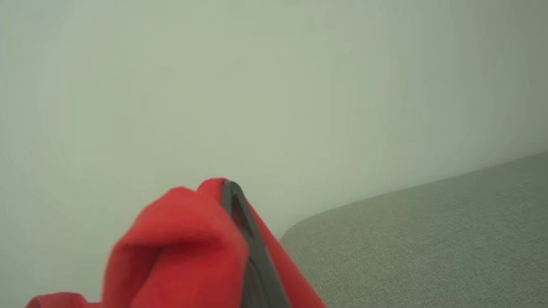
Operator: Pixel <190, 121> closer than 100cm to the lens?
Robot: Yes
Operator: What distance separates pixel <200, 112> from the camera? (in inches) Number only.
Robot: 21.7
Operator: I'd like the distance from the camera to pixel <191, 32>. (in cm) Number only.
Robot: 51.3
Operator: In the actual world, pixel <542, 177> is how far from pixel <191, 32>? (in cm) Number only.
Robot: 57.6
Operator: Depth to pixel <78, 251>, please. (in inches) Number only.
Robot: 24.1
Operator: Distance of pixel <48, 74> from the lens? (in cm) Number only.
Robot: 50.7
